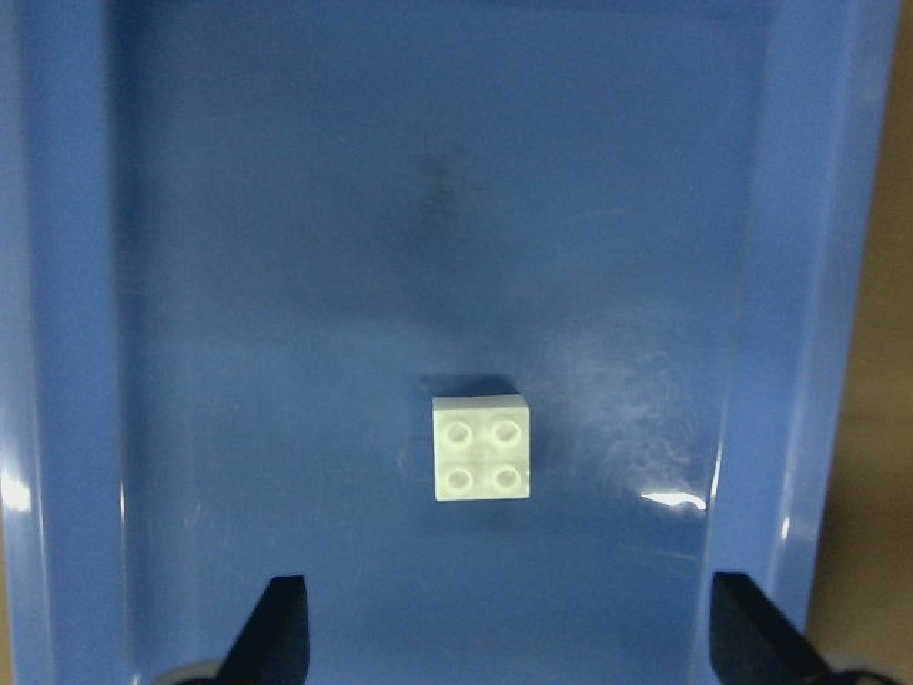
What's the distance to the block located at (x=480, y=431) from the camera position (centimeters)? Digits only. 22.5
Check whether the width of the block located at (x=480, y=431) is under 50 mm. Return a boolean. true
